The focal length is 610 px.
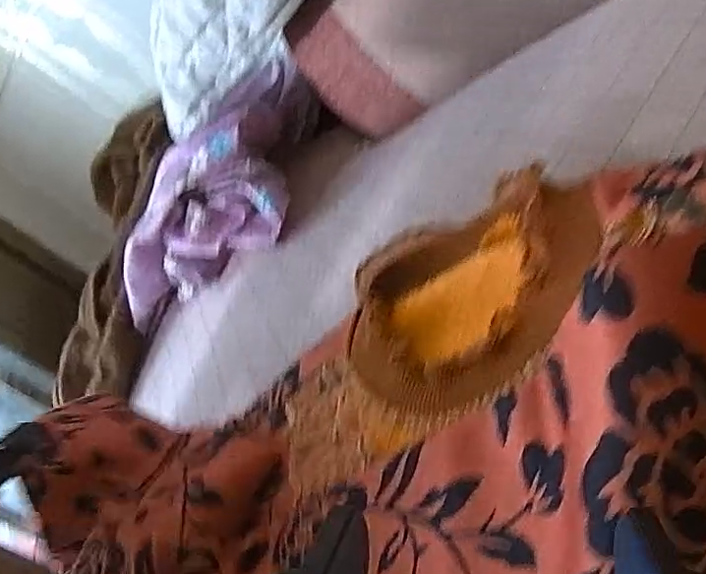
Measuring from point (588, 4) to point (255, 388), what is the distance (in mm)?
377

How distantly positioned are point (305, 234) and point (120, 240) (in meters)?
0.380

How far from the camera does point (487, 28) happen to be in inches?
17.56

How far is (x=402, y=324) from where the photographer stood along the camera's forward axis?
0.958 ft

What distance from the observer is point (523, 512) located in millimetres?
180

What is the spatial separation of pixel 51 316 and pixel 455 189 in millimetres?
1075

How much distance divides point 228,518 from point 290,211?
337 millimetres

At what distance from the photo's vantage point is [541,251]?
235mm

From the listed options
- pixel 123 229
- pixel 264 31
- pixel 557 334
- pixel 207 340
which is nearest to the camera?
pixel 557 334

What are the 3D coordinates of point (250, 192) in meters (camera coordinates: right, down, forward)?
(-0.098, -0.088, 0.558)

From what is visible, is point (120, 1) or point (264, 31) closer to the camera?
point (264, 31)

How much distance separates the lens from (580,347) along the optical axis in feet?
0.566

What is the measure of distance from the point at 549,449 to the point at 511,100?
0.897 feet

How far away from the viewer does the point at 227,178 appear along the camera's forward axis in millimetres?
565

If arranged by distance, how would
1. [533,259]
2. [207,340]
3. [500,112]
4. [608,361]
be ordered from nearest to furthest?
[608,361] < [533,259] < [500,112] < [207,340]

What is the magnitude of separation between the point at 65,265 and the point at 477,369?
3.944 feet

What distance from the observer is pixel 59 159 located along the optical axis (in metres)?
1.154

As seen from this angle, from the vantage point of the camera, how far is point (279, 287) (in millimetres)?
503

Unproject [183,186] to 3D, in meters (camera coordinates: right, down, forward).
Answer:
(-0.167, -0.098, 0.566)

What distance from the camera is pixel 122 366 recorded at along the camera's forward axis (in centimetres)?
72.3

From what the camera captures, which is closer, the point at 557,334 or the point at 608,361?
the point at 608,361

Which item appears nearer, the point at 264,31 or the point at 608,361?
the point at 608,361

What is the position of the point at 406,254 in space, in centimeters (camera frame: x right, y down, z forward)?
(2.7, -1.7, 30.8)
